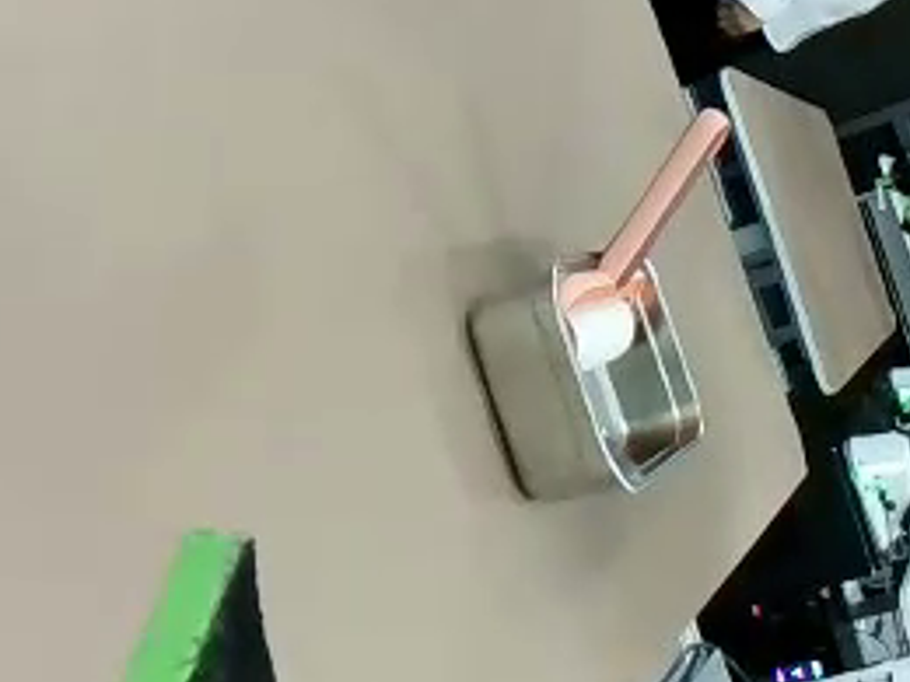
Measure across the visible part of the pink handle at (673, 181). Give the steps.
Actual size ≈ 10.7 cm
Edge pixels: (607, 279), (720, 115)
Size in the image = √((720 - 607)² + (279 - 115)²) = 199 px
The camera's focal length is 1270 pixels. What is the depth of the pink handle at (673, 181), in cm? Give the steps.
Depth = focal length × actual size / size in the image = 1270 × 10.7 / 199 = 68.3 cm
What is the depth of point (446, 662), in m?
0.514
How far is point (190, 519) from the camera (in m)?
0.401
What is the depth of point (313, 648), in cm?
43.4
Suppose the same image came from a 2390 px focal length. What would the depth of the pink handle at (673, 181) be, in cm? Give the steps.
Depth = focal length × actual size / size in the image = 2390 × 10.7 / 199 = 128.5 cm
